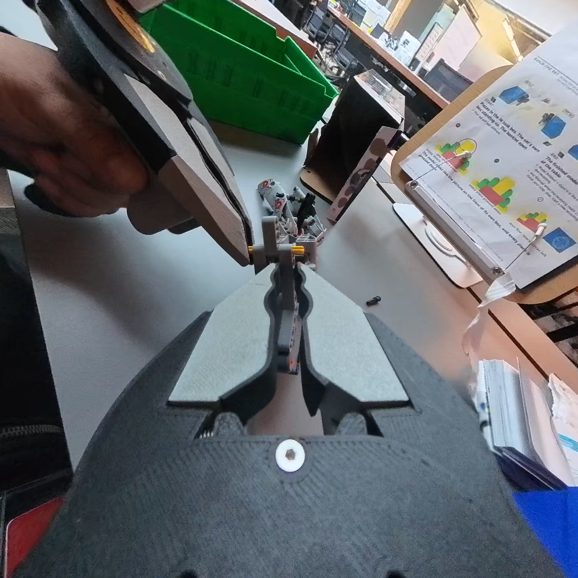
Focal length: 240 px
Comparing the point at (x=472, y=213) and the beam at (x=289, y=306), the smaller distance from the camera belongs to the beam at (x=289, y=306).
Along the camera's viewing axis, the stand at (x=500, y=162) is 38.6 centimetres out.
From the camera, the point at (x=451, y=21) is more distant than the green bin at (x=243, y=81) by 267.7 centimetres.
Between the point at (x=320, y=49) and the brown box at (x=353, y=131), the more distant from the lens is the point at (x=320, y=49).
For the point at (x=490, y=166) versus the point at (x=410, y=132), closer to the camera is the point at (x=490, y=166).
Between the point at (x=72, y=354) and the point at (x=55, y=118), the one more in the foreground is the point at (x=55, y=118).
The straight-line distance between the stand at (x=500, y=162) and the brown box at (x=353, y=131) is 24.0 centimetres.
